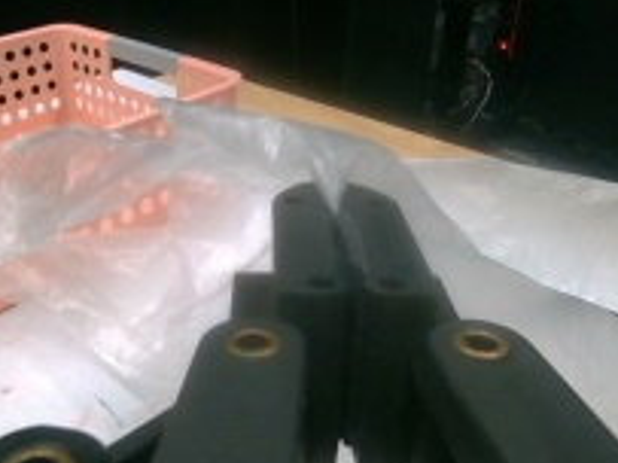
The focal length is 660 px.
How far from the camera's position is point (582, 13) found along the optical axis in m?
1.735

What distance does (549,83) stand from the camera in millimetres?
1865

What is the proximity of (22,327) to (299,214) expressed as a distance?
27.4 centimetres

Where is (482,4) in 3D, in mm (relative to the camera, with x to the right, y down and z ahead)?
(495, -651, 1906)

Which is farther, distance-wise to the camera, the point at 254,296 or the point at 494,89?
the point at 494,89

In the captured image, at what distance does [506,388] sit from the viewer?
65 mm

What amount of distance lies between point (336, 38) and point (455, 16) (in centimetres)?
40.2

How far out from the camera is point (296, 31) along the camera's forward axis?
1624mm

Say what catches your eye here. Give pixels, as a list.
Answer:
- clear plastic bag (607,266)

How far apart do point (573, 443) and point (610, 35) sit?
6.122ft

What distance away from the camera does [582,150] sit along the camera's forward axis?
1820 mm

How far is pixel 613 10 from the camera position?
1.673m

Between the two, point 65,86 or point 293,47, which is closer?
point 65,86

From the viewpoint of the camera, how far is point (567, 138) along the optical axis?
186.0cm

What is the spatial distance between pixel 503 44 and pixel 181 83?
1.689m

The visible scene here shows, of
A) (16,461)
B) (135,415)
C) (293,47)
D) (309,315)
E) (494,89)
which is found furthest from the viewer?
(494,89)

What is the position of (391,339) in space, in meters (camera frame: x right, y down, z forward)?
(0.010, 0.013, 0.080)

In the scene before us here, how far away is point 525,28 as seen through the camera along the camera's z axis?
1.874 m
